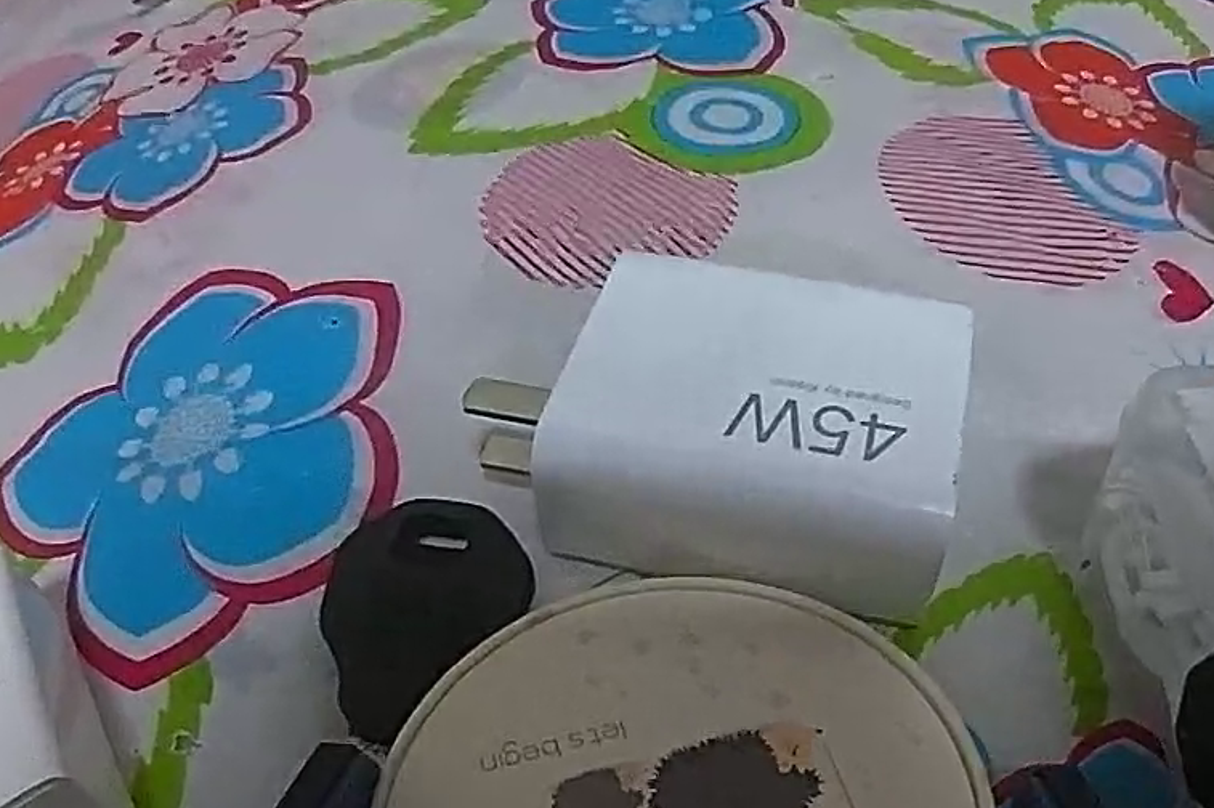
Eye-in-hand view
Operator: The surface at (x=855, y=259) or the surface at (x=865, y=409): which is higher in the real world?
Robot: The surface at (x=865, y=409)
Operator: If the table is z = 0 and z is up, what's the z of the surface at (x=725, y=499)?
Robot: 2.2 centimetres
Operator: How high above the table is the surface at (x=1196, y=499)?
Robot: 3.6 centimetres
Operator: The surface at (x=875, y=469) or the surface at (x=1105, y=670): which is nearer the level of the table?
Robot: The surface at (x=1105, y=670)
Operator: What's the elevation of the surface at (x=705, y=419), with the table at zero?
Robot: 2.6 centimetres
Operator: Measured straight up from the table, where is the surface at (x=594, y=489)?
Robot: 2.0 centimetres
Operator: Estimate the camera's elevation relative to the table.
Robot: 12.1 centimetres
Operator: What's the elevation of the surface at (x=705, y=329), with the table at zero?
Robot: 2.6 centimetres
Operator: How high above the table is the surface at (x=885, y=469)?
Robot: 2.6 centimetres
